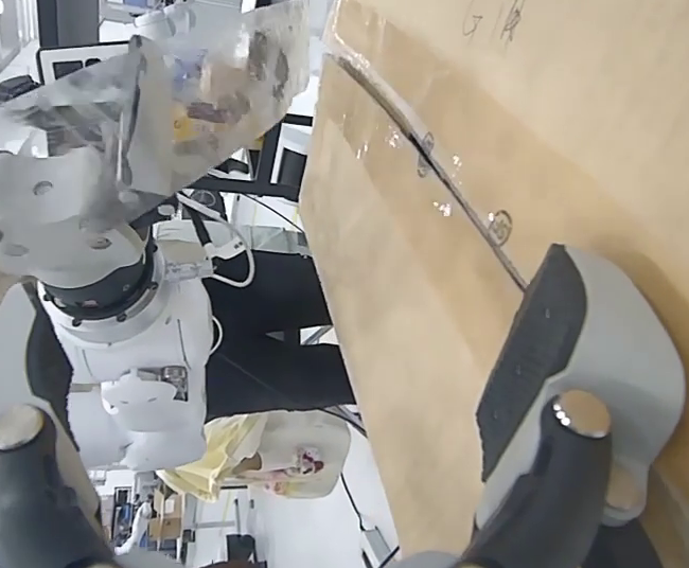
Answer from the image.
Q: what is distance of point (x=101, y=223) to the camera
A: Close to 23.2 cm.
Q: Figure out the depth difference between point (x=462, y=433) and the closer point (x=645, y=423)
A: Roughly 9.7 cm.
Q: What distance separates point (x=166, y=347) from the camera?
A: About 34.6 cm.
Q: Nearer to camera: point (x=149, y=340), or point (x=598, y=153)?
A: The closer one is point (x=598, y=153).
